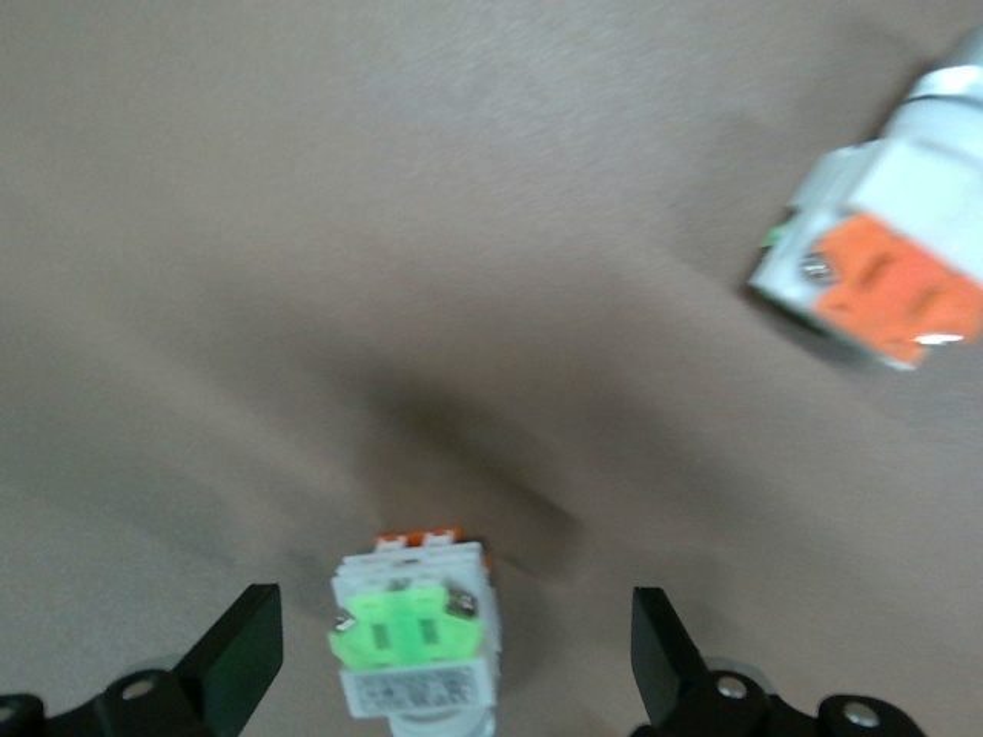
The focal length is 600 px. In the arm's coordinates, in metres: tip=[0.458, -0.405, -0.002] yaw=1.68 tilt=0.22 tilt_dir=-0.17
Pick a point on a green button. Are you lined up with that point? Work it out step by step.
Green button: at (412, 647)
Going straight down, the gripper lands at: (458, 600)
Offset right in the picture ~ -0.009 m
Offset up in the picture ~ 0.003 m
Picture right, in the arm's axes = (cos(yaw), sin(yaw)) = (cos(1.68), sin(1.68)) = (-0.109, 0.994)
Picture up, in the arm's axes = (-sin(yaw), cos(yaw)) = (-0.994, -0.109)
Move = offset right * picture right + offset up * picture up = -0.009 * (-0.109, 0.994) + 0.003 * (-0.994, -0.109) = (-0.002, -0.009) m
Goal = tip + move = (0.458, -0.405) + (-0.002, -0.009) = (0.456, -0.414) m
Length of the move = sqrt((-0.002)**2 + (-0.009)**2) = 0.009 m
Lined up (within 0.02 m)? 0.009 < 0.02, so yes
